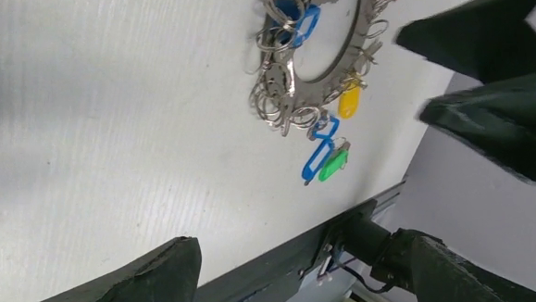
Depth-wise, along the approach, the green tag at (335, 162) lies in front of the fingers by 23.4 cm.
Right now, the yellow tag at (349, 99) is 28.1 cm from the gripper tips.
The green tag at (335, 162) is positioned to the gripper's right.
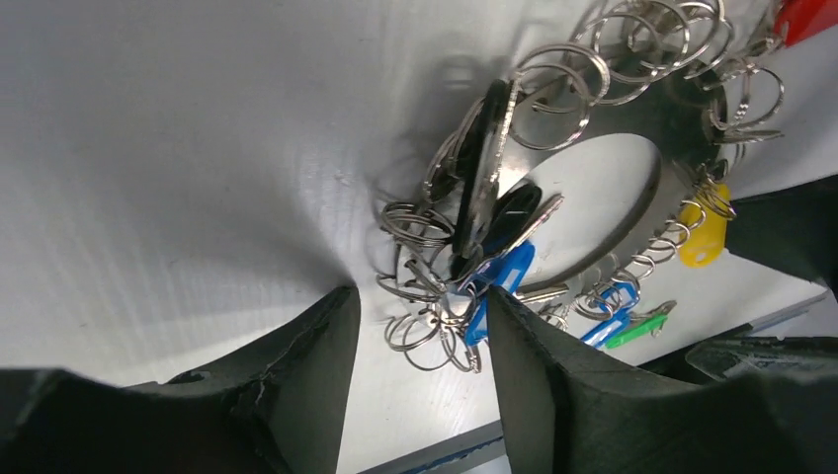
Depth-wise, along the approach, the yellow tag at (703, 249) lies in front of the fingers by 6.1 cm.
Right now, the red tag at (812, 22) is 16.8 cm from the gripper tips.
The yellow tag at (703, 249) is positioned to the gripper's right.
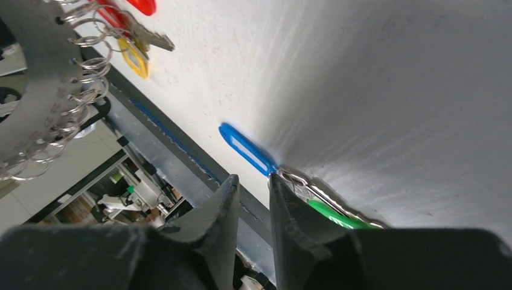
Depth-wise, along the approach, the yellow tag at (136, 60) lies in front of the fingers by 9.4 cm.
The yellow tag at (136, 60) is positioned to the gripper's left.
